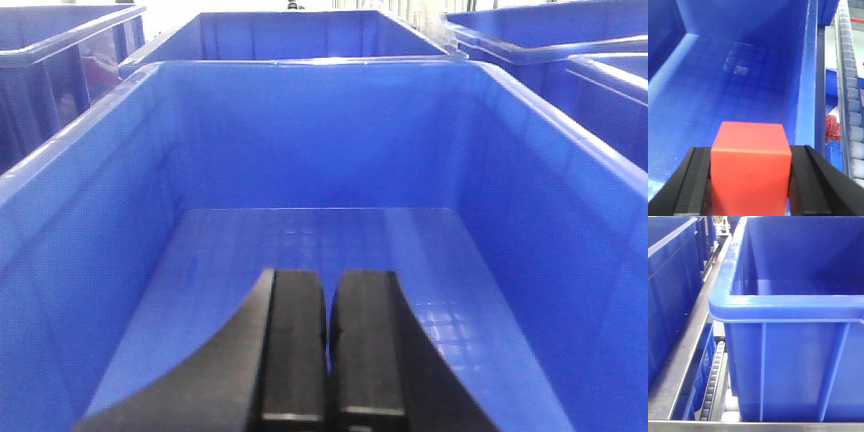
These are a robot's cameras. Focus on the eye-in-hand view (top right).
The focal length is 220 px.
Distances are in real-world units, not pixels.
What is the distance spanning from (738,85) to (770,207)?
390mm

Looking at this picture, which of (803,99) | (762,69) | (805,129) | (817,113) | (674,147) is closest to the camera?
(805,129)

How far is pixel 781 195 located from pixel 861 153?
0.339 metres

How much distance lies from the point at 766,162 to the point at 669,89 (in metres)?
0.415

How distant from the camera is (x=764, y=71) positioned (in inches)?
20.09

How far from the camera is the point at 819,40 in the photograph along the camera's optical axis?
1.823 feet

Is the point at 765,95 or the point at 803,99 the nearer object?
the point at 803,99

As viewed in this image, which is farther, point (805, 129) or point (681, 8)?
point (681, 8)

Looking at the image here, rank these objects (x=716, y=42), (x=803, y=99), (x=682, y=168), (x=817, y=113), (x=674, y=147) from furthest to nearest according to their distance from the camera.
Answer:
1. (x=716, y=42)
2. (x=817, y=113)
3. (x=674, y=147)
4. (x=803, y=99)
5. (x=682, y=168)

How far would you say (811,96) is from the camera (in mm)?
244

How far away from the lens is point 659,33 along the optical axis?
0.507 metres

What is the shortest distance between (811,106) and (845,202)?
0.174 metres

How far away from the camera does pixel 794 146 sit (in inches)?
4.35

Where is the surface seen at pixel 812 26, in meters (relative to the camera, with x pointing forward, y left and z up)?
(0.333, -0.085, 0.122)

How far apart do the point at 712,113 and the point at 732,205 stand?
338mm

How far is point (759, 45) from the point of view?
22.39 inches

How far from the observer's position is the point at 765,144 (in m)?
0.096

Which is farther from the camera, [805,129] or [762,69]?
[762,69]

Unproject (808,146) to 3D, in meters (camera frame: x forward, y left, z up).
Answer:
(0.107, -0.025, -0.018)

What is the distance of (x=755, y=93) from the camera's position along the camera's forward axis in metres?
0.465

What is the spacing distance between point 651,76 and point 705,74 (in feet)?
0.372

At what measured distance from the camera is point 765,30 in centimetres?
53.8

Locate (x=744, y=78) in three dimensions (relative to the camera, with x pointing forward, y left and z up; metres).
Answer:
(0.492, 0.025, 0.065)
